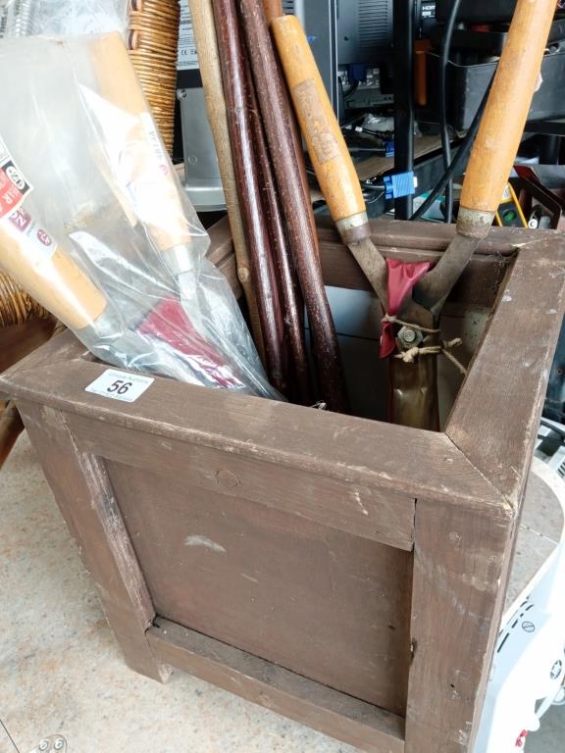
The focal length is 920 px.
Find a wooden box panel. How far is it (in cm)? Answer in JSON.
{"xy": [273, 583], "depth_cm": 71.0}
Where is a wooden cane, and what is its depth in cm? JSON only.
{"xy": [283, 269], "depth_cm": 84.8}
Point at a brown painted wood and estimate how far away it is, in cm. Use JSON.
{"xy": [258, 482], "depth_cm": 62.9}
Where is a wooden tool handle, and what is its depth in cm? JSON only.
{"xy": [138, 148], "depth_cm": 76.3}
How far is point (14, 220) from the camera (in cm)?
66.8
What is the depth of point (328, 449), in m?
0.592
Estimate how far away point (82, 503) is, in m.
0.744
